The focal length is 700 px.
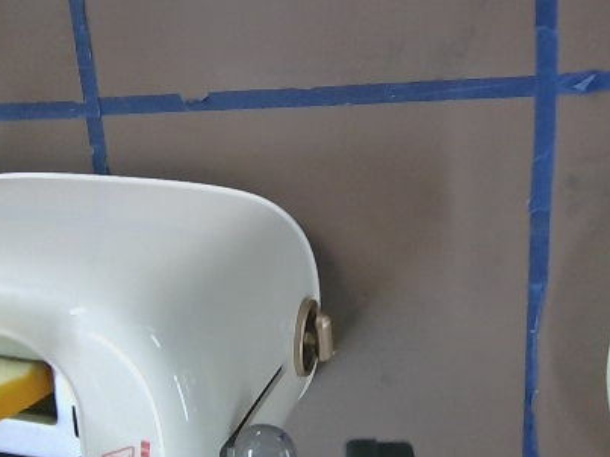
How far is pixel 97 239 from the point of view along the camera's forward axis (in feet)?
0.97

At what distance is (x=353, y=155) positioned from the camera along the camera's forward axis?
367 mm

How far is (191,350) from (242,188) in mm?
149

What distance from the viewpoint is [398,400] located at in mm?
401

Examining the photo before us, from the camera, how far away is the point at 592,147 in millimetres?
334

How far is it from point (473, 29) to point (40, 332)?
234 millimetres

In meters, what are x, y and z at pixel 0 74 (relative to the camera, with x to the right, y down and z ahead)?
(-0.175, -0.088, 0.409)

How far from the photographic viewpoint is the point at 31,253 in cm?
27.9

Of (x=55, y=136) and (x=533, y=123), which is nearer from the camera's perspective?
(x=533, y=123)

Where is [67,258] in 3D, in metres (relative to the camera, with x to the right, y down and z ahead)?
(-0.092, 0.011, 0.274)

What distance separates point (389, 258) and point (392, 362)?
0.06m

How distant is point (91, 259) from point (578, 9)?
242 mm

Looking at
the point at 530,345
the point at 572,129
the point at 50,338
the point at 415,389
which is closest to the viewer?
the point at 50,338

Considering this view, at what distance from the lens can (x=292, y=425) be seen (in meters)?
0.42

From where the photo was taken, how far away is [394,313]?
1.268ft

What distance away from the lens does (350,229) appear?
1.244ft

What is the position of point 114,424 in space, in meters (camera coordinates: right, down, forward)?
(-0.068, 0.070, 0.251)

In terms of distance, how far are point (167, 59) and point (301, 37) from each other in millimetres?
76

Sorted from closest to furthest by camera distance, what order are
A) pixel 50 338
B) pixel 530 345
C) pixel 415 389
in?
pixel 50 338
pixel 530 345
pixel 415 389

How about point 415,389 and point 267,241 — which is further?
point 415,389

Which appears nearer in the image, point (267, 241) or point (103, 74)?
point (267, 241)

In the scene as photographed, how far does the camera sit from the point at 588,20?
31.8cm

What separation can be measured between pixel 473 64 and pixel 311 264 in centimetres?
13.1
